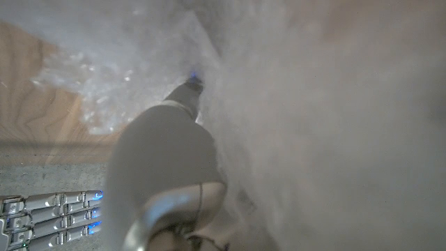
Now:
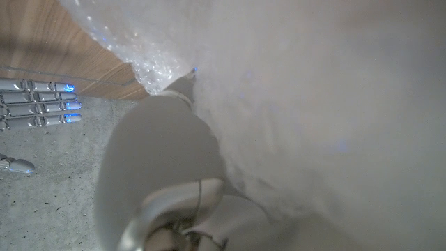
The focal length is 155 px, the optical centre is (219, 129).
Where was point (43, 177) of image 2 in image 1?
out of view
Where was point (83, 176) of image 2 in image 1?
out of view
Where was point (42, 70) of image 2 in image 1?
[75, 153]
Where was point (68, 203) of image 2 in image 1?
out of view
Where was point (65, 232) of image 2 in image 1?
out of view
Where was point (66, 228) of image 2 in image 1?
out of view
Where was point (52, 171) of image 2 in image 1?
out of view
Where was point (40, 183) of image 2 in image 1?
out of view
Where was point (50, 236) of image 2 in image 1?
out of view
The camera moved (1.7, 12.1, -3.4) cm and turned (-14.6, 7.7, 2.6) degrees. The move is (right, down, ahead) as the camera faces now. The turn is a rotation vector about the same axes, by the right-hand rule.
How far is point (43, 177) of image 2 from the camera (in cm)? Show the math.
Same point in image 1: out of view, so can't triangulate
Depth by eye: about 55.5 cm
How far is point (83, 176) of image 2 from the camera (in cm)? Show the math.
Same point in image 1: out of view, so can't triangulate
Depth by eye: about 64.7 cm
